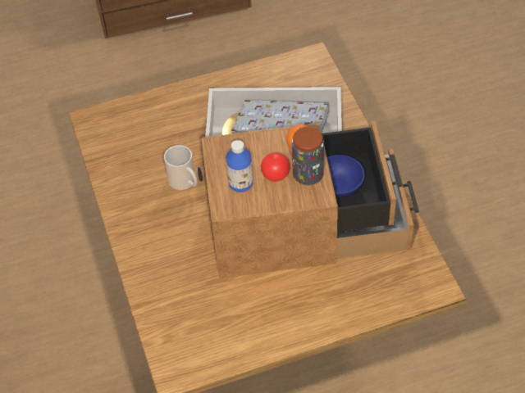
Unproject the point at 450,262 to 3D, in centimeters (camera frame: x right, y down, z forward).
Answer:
(65.4, 22.9, 364.6)

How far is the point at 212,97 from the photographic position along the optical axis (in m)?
3.02

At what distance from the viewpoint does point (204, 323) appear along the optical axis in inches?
104.06

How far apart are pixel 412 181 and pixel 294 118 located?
3.467ft

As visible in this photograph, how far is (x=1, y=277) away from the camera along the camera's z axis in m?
3.68

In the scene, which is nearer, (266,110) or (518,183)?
(266,110)

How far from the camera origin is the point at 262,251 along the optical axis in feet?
8.71

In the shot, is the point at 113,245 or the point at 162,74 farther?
the point at 162,74

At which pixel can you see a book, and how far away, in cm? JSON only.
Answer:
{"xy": [278, 115], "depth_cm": 295.9}

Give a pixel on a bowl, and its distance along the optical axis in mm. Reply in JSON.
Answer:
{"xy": [345, 174], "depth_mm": 2748}

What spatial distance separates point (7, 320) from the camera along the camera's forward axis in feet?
11.72

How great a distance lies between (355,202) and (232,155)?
384mm

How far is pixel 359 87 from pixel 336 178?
149.7cm

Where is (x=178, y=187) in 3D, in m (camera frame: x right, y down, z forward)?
(-0.233, -0.024, 2.906)

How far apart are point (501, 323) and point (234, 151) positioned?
1.42 metres

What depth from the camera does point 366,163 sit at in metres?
2.78

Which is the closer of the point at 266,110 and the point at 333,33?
the point at 266,110

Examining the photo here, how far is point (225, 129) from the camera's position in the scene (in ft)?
9.90

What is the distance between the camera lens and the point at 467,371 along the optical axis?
133.23 inches
